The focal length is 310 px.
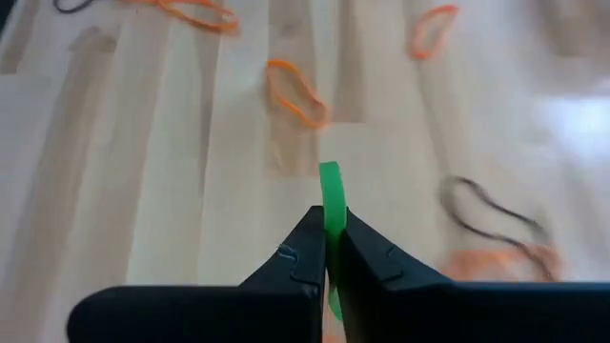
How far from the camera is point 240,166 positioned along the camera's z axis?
0.242 meters

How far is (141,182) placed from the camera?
0.757ft

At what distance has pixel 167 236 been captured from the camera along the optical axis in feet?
0.715

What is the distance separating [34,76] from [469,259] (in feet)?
1.241

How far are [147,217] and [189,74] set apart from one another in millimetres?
128

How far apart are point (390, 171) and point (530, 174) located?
121 mm

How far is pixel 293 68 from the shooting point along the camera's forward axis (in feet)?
0.922

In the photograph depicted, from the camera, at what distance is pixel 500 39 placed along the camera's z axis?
315mm

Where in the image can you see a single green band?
(331,194)

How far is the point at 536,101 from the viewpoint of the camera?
288 mm

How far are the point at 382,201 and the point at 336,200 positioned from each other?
0.513 feet

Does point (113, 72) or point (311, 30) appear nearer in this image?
point (113, 72)

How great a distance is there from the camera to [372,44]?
299 millimetres

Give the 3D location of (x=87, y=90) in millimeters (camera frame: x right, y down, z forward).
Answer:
(-181, -67, 257)

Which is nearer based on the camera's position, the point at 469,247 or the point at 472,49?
the point at 469,247

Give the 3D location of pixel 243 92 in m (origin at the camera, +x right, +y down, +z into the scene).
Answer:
(-0.052, -0.067, 0.267)

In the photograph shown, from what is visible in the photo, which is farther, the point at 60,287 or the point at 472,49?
the point at 472,49

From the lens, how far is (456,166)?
0.840 feet
